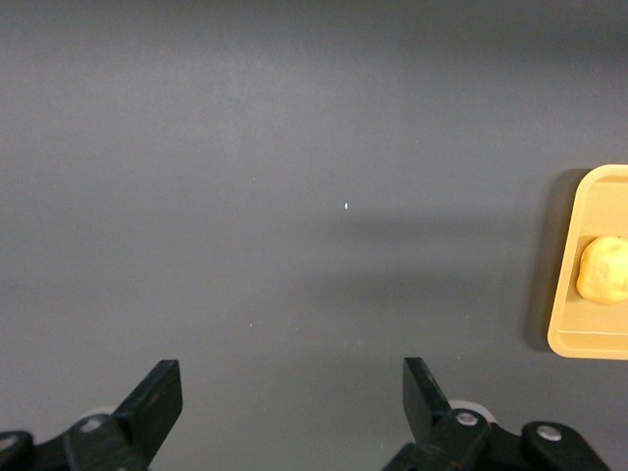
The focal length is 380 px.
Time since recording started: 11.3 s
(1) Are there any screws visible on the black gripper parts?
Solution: Yes, several silver screw heads can be seen on them.
(2) Give the depth of the tray at (569, 266) relative to the camera. I need it in millimeters.
Solution: 499mm.
(3) Along the viewing direction, how far away is the potato at (604, 270)? I need it in millimeters.
Solution: 475mm.
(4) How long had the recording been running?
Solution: 11.3 seconds
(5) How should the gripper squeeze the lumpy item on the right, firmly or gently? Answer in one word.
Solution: Gently
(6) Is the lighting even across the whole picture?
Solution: No, the top edge is darker than the middle of the surface.
